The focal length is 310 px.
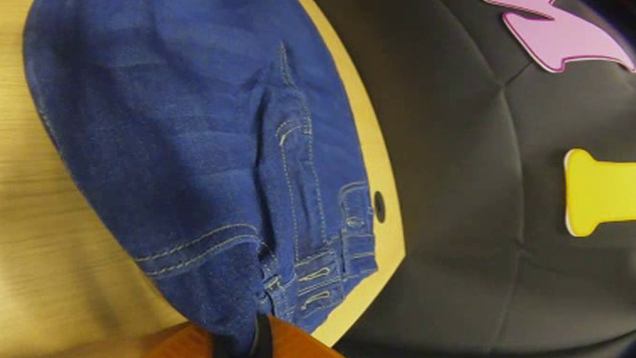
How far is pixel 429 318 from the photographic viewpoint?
48.1 cm

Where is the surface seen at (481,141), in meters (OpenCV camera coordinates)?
(0.254, -0.069, 0.405)

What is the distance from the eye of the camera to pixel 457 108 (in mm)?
417

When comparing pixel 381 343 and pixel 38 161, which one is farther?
pixel 381 343

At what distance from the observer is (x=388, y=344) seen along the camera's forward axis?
20.19 inches

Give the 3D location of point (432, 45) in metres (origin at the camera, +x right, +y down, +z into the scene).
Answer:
(0.198, -0.239, 0.413)

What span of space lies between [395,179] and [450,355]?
40.2 centimetres

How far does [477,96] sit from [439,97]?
0.215ft

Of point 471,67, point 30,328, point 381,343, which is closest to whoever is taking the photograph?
point 30,328

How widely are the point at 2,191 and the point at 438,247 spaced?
53.9cm

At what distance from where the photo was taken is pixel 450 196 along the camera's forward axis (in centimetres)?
45.1

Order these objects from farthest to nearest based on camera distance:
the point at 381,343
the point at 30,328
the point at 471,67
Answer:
the point at 381,343, the point at 471,67, the point at 30,328

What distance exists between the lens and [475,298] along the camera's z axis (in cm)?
43.0

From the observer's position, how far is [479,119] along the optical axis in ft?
1.309

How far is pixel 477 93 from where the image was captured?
0.392m

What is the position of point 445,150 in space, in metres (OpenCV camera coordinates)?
(0.206, -0.053, 0.445)

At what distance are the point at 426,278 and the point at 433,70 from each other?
391 millimetres

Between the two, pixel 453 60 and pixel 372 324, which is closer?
pixel 453 60

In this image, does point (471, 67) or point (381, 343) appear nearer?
point (471, 67)

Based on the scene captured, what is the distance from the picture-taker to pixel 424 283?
1.616 ft

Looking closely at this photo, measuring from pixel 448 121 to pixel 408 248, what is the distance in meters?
0.257

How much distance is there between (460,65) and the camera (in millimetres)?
395
